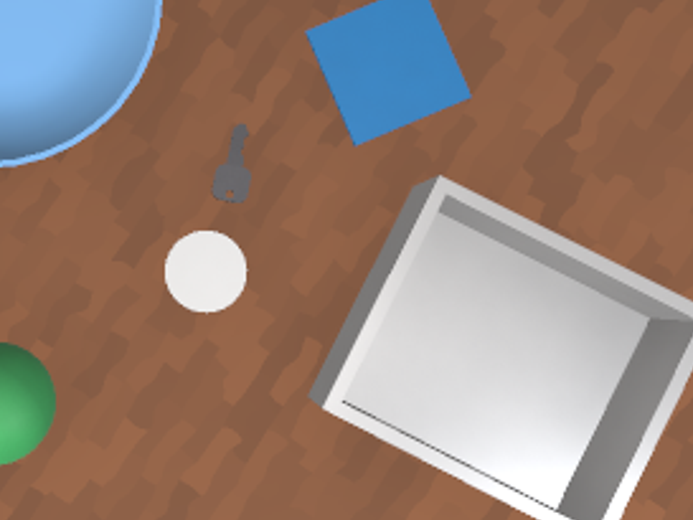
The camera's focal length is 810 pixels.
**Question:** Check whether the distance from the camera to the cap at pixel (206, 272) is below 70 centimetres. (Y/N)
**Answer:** Y

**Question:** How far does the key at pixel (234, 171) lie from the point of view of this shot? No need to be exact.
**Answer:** About 41 centimetres

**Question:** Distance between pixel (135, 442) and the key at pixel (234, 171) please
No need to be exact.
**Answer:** About 14 centimetres

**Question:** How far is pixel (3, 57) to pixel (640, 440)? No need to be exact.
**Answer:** About 35 centimetres

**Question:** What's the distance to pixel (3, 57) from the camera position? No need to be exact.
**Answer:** About 38 centimetres

